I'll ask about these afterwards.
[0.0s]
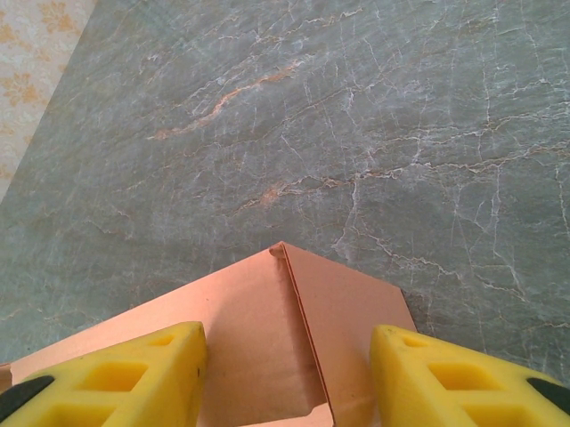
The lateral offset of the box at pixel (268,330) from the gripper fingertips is 0.2 inches left.
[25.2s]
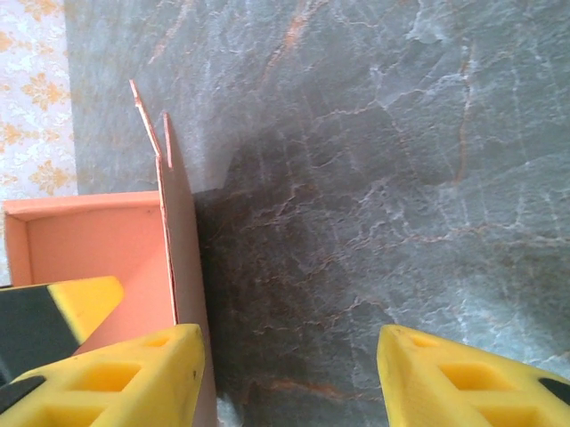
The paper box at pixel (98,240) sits 7.2 inches from the gripper's fingertips.
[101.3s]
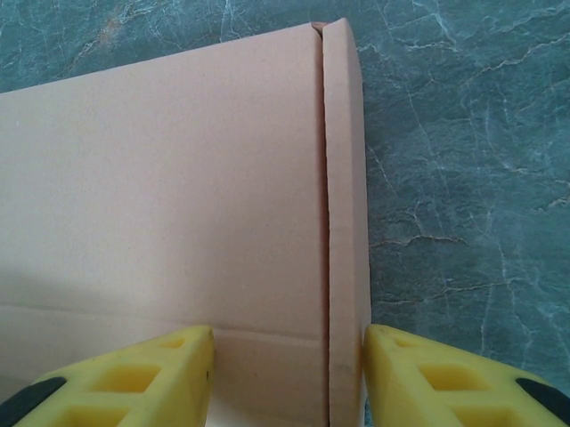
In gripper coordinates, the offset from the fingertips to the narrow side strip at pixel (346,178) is 0.5 inches right, 1.7 inches up and 0.3 inches forward.
